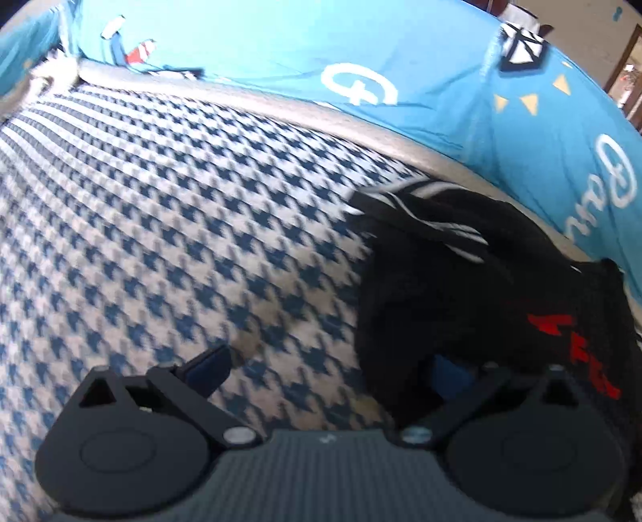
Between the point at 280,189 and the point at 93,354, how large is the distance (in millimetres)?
175

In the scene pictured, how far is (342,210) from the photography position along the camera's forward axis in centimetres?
21.6

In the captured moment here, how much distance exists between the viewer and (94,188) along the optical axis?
7.53 inches

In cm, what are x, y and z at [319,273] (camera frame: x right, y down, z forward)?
(-0.5, -0.3, 18.9)

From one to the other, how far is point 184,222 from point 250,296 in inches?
3.02

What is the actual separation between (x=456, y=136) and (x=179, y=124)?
0.273m

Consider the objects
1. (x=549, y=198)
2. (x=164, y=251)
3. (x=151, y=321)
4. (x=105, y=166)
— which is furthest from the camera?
(x=549, y=198)

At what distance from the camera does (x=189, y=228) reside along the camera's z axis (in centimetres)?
19.0

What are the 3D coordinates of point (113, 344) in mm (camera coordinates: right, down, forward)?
(-130, 41, 144)

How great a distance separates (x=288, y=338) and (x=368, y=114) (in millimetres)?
232

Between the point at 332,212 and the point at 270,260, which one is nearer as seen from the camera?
the point at 270,260

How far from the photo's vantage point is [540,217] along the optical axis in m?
0.260

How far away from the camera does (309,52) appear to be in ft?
0.800

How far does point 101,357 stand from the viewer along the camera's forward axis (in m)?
0.138

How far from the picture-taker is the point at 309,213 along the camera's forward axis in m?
0.210

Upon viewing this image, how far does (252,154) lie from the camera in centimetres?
23.2

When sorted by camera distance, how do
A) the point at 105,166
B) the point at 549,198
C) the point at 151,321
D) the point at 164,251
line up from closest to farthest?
the point at 151,321 → the point at 164,251 → the point at 105,166 → the point at 549,198

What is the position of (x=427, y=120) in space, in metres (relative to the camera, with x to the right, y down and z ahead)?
(0.097, -0.152, 0.251)

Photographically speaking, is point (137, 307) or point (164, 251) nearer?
point (137, 307)

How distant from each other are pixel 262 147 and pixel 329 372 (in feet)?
0.627

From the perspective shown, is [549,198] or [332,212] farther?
[549,198]

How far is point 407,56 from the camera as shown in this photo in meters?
0.220

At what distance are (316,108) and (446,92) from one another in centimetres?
13.1
